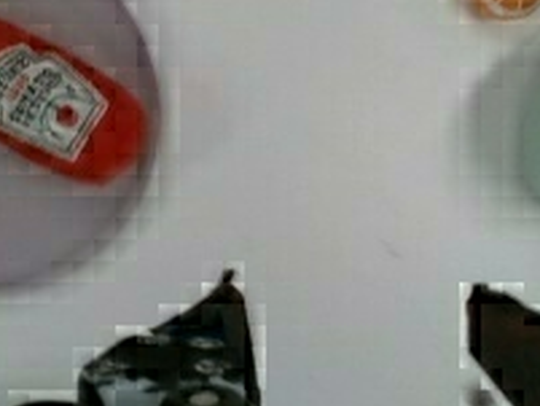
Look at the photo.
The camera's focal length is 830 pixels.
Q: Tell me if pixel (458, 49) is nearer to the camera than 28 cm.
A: No
